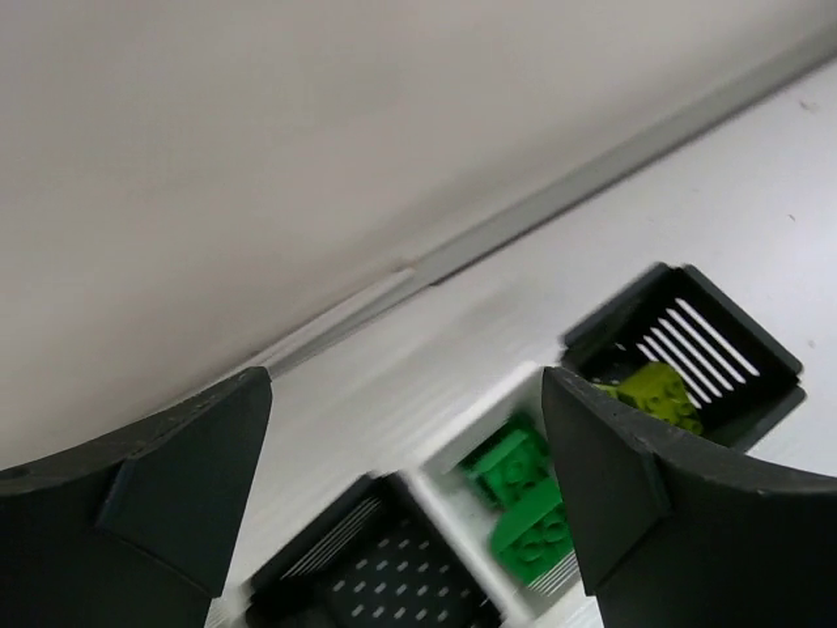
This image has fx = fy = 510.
Which way the black container located at 672,317 moves to reach the green lego located at 530,539, left or right in the image: left.
Sliding the green lego located at 530,539 over to the black container located at 672,317 would move it in the image in this vertical direction: up.
